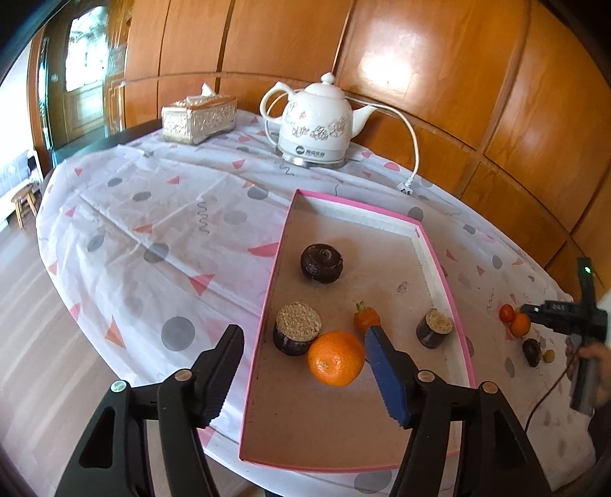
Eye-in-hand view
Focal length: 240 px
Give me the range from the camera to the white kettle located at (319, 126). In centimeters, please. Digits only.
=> 37.8
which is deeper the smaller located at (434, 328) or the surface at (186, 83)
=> surface at (186, 83)
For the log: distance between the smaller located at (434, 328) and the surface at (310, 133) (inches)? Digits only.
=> 15.0
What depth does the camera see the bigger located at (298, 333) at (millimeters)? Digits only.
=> 163
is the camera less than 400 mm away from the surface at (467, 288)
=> Yes
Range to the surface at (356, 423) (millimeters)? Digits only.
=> 146
